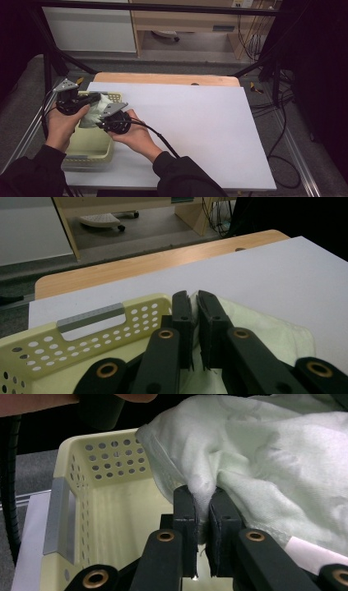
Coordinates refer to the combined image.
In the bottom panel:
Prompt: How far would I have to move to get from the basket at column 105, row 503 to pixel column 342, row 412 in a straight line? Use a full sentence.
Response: The direct distance between the basket at column 105, row 503 and pixel column 342, row 412 works out to 26.0 cm.

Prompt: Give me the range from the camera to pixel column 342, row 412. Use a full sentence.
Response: Seen from the camera, pixel column 342, row 412 lies at a depth of 7.8 cm.

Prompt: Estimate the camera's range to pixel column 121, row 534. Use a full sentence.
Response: The camera depth at pixel column 121, row 534 is 25.3 cm.

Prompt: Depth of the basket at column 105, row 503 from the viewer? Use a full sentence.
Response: The basket at column 105, row 503 appears at a camera distance of 28.2 cm.

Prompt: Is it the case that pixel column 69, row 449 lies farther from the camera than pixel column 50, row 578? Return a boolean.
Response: true

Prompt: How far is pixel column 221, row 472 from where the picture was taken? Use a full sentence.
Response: Seen from the camera, pixel column 221, row 472 lies at a depth of 9.3 cm.

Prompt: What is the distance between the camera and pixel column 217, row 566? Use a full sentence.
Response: The estimated depth of pixel column 217, row 566 from the camera is 7.8 cm.

